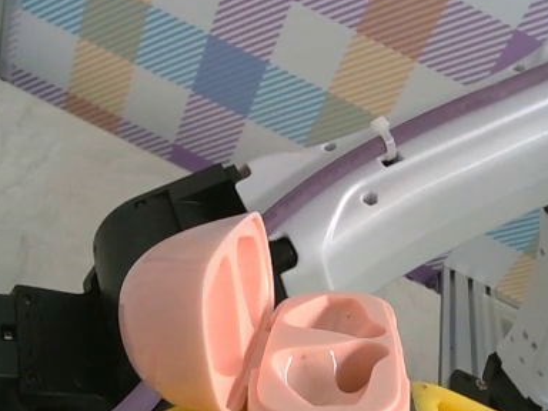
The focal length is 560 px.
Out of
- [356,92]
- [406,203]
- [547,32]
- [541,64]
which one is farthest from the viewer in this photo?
[356,92]

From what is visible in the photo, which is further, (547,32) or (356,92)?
(356,92)

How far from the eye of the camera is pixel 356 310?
0.282 ft

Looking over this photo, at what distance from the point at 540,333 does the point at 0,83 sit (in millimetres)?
732

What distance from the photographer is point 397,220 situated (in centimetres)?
20.6

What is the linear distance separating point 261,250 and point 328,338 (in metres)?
0.024

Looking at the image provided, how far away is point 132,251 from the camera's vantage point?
211mm

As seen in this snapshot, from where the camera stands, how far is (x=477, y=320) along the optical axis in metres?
0.737

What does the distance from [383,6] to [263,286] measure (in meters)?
0.662

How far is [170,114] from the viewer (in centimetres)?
83.3

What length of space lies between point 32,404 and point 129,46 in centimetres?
68.0

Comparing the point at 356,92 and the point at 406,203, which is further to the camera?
the point at 356,92

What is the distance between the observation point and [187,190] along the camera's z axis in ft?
0.729

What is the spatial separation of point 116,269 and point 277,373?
0.509ft

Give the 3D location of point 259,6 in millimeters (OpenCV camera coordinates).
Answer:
(-18, -257, 727)

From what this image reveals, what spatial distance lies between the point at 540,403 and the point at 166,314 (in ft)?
1.475

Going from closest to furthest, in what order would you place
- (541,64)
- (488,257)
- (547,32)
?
(541,64), (547,32), (488,257)

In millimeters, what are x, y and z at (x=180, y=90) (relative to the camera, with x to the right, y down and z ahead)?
(-131, -163, 811)

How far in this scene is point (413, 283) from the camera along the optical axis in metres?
0.752

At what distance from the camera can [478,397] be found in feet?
1.935

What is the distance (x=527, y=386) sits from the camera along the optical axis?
435 millimetres

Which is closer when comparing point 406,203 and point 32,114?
point 406,203

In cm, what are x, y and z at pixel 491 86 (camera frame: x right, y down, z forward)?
(9.0, -4.9, 22.5)
